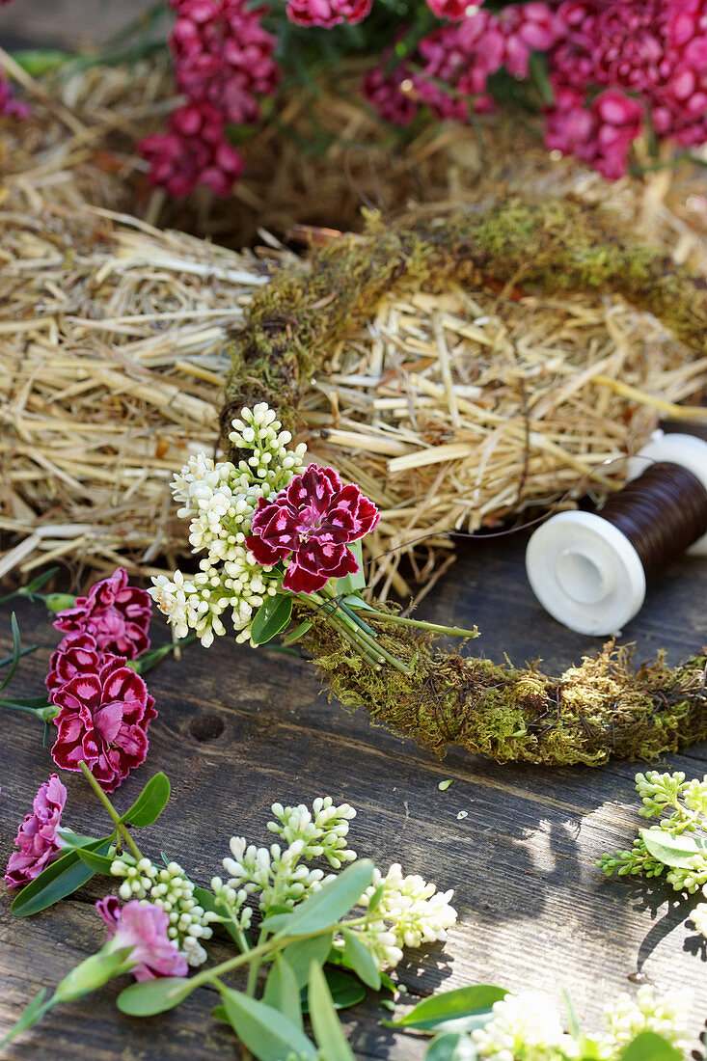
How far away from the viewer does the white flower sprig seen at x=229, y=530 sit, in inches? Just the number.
14.9
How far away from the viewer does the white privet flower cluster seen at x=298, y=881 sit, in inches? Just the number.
14.1
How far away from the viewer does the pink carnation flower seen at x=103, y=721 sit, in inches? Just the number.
15.5
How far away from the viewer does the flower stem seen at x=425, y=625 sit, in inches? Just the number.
15.2
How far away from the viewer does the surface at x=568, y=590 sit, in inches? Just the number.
17.9
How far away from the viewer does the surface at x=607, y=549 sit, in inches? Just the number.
17.2
